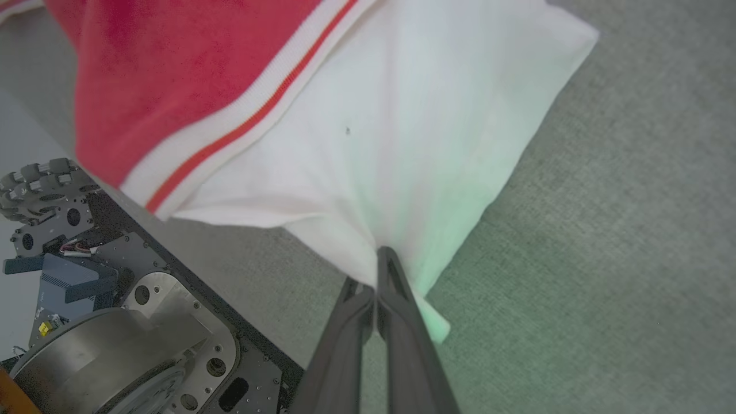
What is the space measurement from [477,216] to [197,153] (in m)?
0.12

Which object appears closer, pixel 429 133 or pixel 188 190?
pixel 429 133

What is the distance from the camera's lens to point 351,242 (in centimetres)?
10.1

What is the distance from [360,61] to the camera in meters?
0.10

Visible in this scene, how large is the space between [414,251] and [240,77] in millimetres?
95

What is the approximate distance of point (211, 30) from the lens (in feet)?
0.38

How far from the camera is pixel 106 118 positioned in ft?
0.43

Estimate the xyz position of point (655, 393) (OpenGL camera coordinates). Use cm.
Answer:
(11.2, -7.3, -10.5)

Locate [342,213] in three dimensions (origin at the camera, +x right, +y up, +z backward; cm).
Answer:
(-0.9, -0.3, -10.6)

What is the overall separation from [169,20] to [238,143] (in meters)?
0.06

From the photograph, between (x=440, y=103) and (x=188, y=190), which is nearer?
(x=440, y=103)

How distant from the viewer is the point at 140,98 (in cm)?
12.6

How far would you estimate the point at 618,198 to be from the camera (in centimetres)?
10.0

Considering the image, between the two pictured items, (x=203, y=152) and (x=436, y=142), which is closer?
(x=436, y=142)

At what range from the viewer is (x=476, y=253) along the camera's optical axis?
4.36 inches

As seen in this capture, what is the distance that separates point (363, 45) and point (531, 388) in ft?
0.48

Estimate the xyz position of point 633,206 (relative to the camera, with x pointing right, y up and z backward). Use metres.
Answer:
(0.095, 0.000, -0.100)

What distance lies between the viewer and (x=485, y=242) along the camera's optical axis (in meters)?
0.11

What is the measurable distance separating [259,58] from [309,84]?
0.89 inches

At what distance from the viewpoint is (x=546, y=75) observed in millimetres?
94
